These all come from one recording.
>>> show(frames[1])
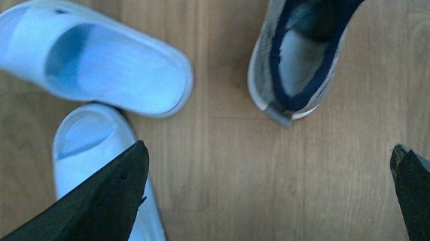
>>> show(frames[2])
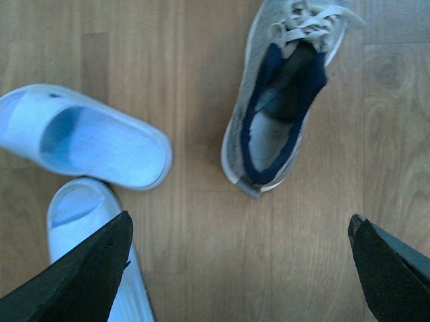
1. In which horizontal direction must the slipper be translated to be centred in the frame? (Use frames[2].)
Right.
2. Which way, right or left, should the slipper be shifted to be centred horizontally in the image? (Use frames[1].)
Right.
